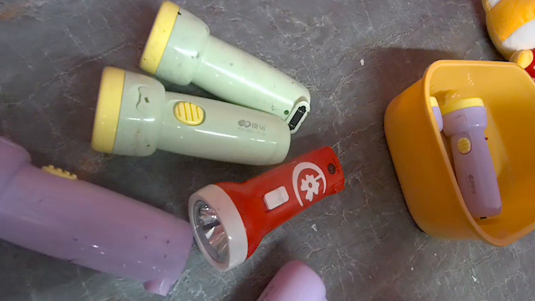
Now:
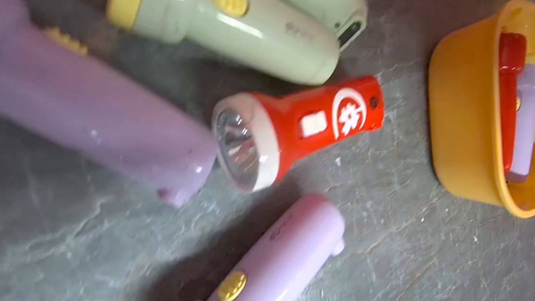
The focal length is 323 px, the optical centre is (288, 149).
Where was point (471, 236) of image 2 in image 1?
[469, 276]
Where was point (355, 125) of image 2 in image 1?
[318, 191]
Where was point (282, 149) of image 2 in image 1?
[249, 225]
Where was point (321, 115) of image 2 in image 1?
[282, 188]
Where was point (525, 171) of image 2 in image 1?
[497, 203]
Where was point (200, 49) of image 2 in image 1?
[171, 155]
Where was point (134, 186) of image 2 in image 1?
[124, 285]
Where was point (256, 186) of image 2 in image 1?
[231, 264]
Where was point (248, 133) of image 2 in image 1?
[218, 218]
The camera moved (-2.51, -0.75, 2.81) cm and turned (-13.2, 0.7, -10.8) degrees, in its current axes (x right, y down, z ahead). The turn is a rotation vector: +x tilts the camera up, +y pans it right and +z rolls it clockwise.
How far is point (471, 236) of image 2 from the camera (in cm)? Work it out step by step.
In image 1: (469, 276)
Lens distortion: small, but non-square pixels can throw off triangulation
Depth by eye ≈ 33.7 cm
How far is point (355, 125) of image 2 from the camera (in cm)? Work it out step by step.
In image 1: (318, 191)
Lens distortion: small
With the camera's turn undone = (318, 191) rotated by (13.2, -0.7, 10.8) degrees = (313, 121)
Shift in x = 313 − 355 = -42 px
Pixels from centre = 313 − 288 = 25 px
Depth = (focal length × move right − pixels from centre × move ahead) / shift = (323 × (-2.51) − 25 × 2.81) / (-42) = (-810.73 − 70.25) / (-42) = -880.98 / (-42) = 21.0 cm
